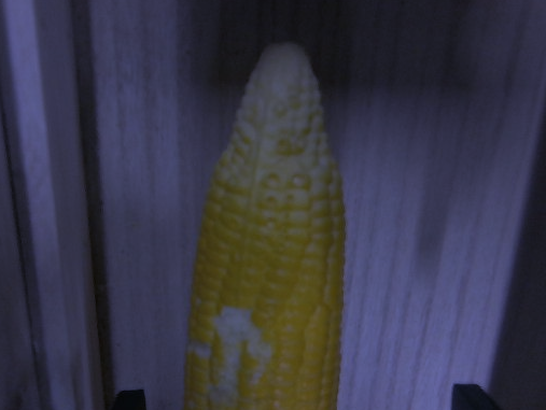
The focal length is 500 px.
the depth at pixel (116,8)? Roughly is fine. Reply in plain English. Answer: Looks like 14 cm.
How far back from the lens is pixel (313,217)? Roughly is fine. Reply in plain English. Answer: Roughly 10 cm from the viewpoint.
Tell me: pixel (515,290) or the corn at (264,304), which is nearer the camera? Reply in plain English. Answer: I'd say the corn at (264,304).
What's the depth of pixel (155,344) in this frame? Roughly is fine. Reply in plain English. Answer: The camera is 17 cm from pixel (155,344).
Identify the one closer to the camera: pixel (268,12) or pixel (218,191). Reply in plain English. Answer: The closer one is pixel (218,191).
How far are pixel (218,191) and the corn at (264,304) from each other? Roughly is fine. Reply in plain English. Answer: Roughly 3 cm in a straight line.
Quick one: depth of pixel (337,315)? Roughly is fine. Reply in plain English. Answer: 11 cm from the camera.
